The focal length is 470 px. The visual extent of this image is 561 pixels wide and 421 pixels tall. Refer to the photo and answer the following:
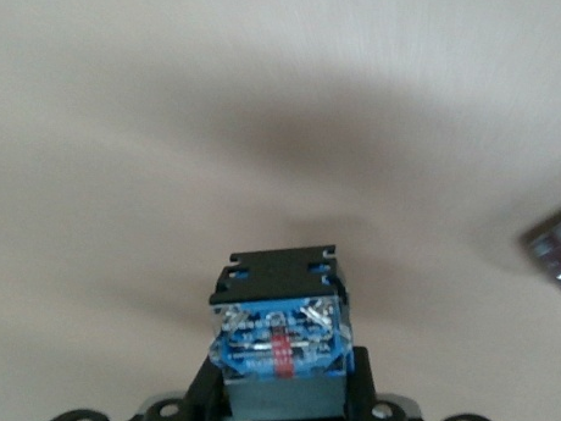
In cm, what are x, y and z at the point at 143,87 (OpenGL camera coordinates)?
(-5.7, 5.2, -20.4)

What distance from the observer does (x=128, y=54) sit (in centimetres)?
20.1

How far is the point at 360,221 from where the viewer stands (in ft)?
0.68

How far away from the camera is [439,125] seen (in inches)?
7.50

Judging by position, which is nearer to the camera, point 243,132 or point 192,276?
point 243,132

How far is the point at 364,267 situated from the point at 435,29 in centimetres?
10.5

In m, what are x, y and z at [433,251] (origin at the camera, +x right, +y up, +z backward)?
(0.068, -0.019, -0.206)

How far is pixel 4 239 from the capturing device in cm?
23.4

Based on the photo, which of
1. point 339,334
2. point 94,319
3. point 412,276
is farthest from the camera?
point 94,319

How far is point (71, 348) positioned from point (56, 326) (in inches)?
0.53

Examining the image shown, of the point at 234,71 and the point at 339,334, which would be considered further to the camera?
the point at 234,71

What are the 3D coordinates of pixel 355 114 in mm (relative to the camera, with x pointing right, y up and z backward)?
(31, 40, -194)

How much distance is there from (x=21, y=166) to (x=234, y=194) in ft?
0.32

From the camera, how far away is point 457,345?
217 millimetres

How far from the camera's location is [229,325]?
0.14 meters

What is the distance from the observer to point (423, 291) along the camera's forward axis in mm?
212

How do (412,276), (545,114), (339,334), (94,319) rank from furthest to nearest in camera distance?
(94,319)
(412,276)
(545,114)
(339,334)

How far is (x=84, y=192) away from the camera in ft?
0.72

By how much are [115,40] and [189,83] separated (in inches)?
1.37

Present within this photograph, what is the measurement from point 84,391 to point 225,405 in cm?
13.9

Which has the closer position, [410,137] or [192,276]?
[410,137]

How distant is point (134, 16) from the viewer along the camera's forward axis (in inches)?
7.72

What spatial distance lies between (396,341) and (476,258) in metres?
0.05
